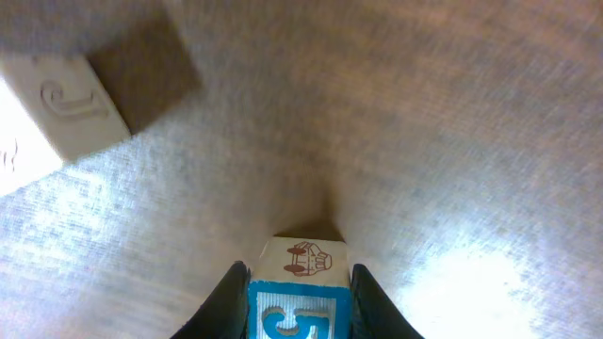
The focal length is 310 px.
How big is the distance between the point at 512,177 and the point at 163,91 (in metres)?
0.12

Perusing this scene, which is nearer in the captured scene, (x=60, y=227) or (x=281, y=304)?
(x=281, y=304)

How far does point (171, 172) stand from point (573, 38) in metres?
0.13

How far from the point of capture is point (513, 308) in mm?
113

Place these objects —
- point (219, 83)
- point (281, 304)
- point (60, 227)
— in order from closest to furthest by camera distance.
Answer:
point (281, 304)
point (219, 83)
point (60, 227)

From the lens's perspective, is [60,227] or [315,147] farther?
[60,227]

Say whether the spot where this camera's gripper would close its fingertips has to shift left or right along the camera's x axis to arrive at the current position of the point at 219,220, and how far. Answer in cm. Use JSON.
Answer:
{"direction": "left", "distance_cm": 3.0}

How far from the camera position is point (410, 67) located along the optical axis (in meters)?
0.09

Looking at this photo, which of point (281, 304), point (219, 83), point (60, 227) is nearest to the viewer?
point (281, 304)

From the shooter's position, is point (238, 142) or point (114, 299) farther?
point (114, 299)

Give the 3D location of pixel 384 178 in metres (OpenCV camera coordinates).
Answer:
(0.028, 0.003, 0.101)

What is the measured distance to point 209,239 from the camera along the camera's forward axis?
0.12 m

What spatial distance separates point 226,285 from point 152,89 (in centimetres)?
6.8

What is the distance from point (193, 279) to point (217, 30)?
0.10 metres

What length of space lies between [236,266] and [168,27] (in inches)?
2.97

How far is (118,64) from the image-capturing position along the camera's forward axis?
10.0 centimetres

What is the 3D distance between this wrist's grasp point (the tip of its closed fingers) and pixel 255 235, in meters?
0.03

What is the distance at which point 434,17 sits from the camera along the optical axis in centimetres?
8.3

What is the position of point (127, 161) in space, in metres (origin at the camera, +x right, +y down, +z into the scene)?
(-0.064, -0.003, 0.113)

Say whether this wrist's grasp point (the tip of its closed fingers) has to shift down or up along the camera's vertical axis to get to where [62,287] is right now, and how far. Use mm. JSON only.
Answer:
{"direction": "down", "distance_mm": 21}

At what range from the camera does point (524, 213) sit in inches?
3.89

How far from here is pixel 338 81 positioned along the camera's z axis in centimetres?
9.2

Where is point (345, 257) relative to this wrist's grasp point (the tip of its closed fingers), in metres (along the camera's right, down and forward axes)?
(0.015, -0.007, 0.001)

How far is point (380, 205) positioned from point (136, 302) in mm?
119

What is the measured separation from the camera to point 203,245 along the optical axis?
122 mm

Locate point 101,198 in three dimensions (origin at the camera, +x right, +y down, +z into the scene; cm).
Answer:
(-7.9, 1.2, 12.1)

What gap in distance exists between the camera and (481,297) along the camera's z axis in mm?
113
